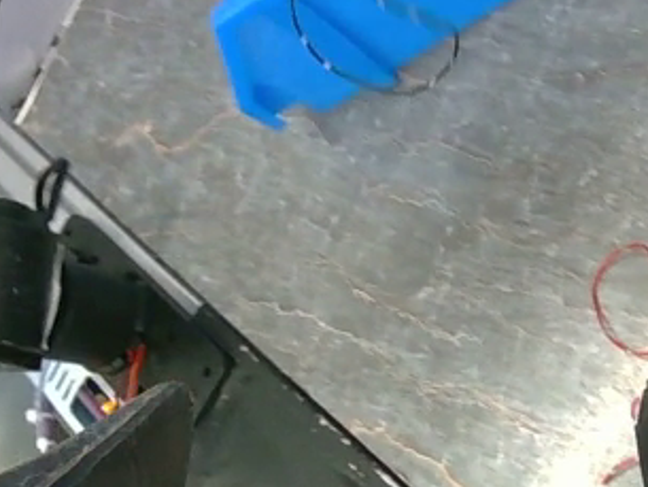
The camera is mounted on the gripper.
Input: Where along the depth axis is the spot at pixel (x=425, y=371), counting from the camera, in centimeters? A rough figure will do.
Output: 42
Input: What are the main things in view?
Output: Grey veined surface, blue object, dark loop, red loops, black equipment
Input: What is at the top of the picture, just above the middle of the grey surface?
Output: It is a bright blue object with angled edges, partly cut off by the frame.
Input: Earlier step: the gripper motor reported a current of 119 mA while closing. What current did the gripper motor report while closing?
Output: 119 mA
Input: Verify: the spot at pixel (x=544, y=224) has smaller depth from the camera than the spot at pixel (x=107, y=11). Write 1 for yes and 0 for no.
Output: 1
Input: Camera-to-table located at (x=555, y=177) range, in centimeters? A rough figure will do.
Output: 41
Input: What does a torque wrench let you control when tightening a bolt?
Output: It lets you control how much turning force is applied to the bolt.
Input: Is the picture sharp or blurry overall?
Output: Blurry
